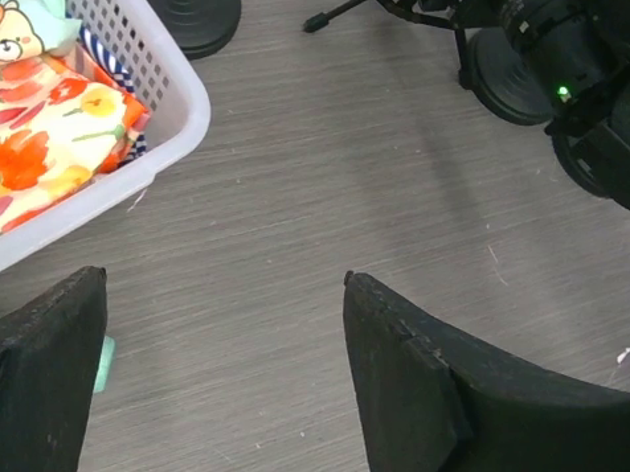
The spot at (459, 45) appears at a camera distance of 58.2 centimeters.
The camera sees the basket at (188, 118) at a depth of 35.0 centimeters.
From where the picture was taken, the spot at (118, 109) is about 35.0 centimeters away.
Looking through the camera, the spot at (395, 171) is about 52.0 centimeters away.
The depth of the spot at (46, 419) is 9.8 centimeters.
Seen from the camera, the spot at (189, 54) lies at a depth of 47.0 centimeters.
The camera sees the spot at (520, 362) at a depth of 9.2 centimeters.
